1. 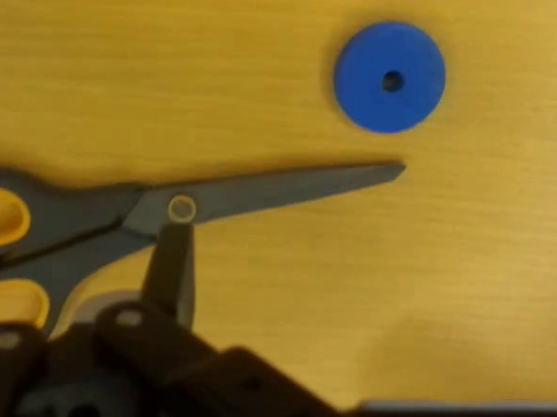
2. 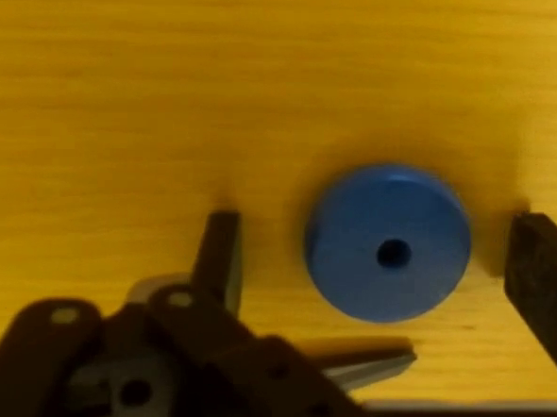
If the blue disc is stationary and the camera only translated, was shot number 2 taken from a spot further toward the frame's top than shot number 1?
yes

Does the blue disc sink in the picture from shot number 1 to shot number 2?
yes

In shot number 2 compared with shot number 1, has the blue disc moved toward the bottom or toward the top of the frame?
toward the bottom

